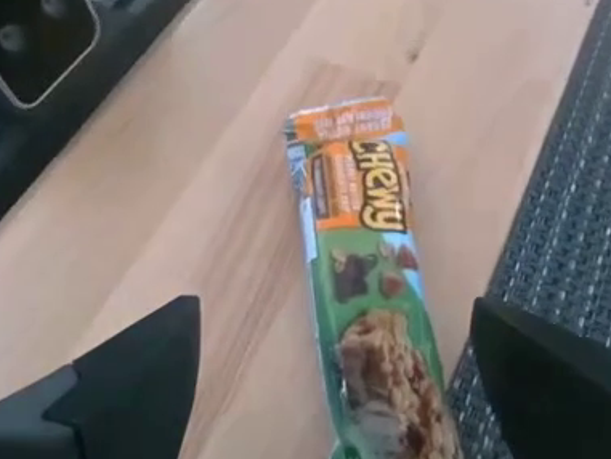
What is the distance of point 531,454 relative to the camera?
8.6 cm

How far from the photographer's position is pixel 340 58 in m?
0.197

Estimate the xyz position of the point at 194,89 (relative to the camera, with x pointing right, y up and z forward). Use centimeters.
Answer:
(-4.0, 5.1, 19.1)

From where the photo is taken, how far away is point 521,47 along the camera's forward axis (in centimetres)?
19.8

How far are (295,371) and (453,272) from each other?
5.4 centimetres

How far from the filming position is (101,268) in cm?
15.6

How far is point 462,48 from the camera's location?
0.198 metres

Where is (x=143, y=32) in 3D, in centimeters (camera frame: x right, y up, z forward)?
(-6.3, 7.6, 20.2)

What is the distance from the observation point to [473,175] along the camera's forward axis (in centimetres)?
17.0

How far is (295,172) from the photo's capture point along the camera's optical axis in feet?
0.514

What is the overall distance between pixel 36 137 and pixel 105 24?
0.047 metres

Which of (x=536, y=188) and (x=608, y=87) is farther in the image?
(x=608, y=87)

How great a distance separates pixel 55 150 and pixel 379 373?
0.437 feet

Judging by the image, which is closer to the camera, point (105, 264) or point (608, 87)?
point (105, 264)

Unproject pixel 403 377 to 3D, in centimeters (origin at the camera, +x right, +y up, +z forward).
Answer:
(2.2, -3.4, 11.9)

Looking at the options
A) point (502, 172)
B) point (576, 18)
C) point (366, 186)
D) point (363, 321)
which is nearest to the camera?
point (363, 321)

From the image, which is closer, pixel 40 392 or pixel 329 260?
pixel 40 392

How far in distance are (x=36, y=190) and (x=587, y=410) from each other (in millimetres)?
166

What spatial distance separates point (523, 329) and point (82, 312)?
0.119 meters

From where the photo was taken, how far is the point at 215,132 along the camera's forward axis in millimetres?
181

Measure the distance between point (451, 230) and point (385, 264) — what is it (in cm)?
3.6

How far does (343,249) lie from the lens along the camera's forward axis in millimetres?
137

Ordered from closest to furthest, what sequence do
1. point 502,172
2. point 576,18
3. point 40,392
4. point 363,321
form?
point 40,392 → point 363,321 → point 502,172 → point 576,18
